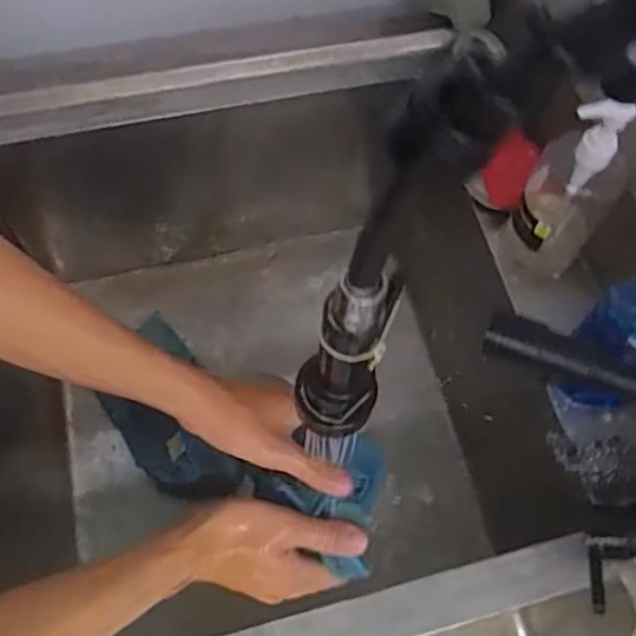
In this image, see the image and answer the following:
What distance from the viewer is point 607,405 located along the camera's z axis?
23.10 inches

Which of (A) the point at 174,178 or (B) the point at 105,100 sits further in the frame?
(A) the point at 174,178

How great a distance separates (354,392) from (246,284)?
56.3 cm

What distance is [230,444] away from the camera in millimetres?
502

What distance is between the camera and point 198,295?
0.926m

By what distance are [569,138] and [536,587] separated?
1.195 feet

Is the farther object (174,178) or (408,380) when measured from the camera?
(408,380)

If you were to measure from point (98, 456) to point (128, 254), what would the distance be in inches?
11.31

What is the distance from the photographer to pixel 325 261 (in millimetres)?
1045

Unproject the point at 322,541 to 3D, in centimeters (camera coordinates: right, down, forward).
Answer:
(0.4, 16.2, 49.9)

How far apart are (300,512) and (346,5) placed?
595mm

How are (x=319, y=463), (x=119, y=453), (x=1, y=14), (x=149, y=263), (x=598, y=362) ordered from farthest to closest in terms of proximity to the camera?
(x=149, y=263), (x=119, y=453), (x=1, y=14), (x=319, y=463), (x=598, y=362)

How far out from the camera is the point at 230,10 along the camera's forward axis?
814mm

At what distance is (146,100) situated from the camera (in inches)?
28.50

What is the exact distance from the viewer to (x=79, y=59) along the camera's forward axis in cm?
75.9

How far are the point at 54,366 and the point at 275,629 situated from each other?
0.252 meters

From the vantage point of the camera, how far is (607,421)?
1.919 feet

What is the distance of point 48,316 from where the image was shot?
43.7 cm

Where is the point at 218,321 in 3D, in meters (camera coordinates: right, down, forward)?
(-0.135, 0.005, 0.936)

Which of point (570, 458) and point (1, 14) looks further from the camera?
point (1, 14)

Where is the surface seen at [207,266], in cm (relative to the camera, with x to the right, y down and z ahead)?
(-15.7, -7.4, 97.1)

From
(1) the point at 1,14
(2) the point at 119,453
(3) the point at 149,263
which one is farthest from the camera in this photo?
(3) the point at 149,263

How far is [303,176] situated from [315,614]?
0.470 metres
